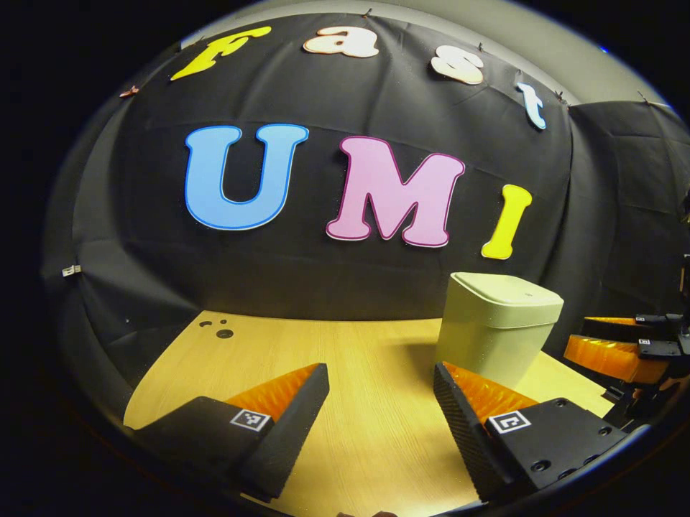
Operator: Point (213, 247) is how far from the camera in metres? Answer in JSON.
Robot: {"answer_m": 0.560}
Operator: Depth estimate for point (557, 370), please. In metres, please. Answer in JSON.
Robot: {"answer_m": 0.383}
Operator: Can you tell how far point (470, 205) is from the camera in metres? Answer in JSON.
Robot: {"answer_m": 0.576}
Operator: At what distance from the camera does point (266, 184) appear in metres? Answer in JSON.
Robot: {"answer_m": 0.513}
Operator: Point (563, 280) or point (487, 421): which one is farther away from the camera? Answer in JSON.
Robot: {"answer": "point (563, 280)"}
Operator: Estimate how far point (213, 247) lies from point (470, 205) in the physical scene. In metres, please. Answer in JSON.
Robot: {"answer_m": 0.730}
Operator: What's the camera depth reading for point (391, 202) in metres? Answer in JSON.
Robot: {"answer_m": 0.561}
